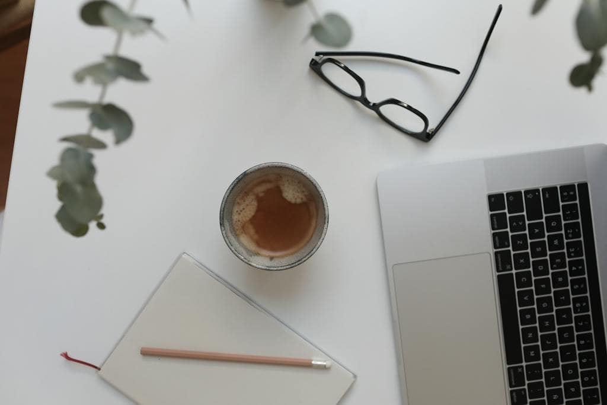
Prompt: To pick up the cup rim, how wide is it across? Tell me briefly.
Response: 10.0 cm or so.

Prompt: What's the span of the eyeglasses temple arm at pixel column 387, row 56 along its longest direction? Tell me briefly.
Response: About 14.1 cm, I think.

Prompt: Verify: width of the speckled glaze cup > 7 cm?
Response: yes

Prompt: Depth reading at the speckled glaze cup? Answer in a sentence.
Response: I'd estimate 79.4 cm.

Prompt: distance the eyeglasses temple arm at pixel column 387, row 56 and the cup rim at pixel column 254, row 170
Answer in a sentence.
Response: It comes to 17.6 cm.

